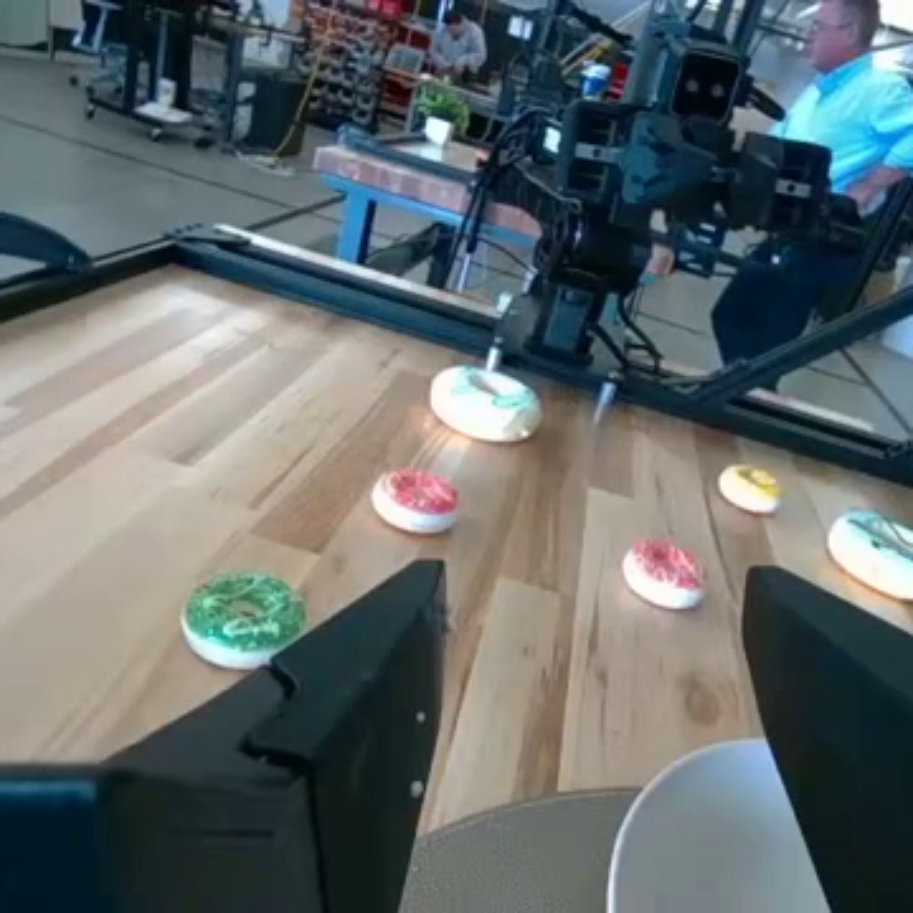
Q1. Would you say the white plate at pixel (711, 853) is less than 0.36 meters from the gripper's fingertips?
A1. yes

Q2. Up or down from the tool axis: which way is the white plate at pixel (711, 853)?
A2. down

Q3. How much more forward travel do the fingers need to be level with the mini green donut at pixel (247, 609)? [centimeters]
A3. 19.8 centimeters

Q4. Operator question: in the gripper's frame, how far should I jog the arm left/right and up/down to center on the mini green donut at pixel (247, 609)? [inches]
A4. left 5.1 inches, then down 4.5 inches

